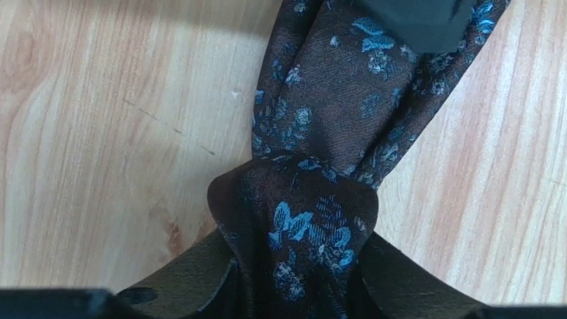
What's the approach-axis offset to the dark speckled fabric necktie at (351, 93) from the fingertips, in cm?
The dark speckled fabric necktie at (351, 93) is 2.0 cm ahead.

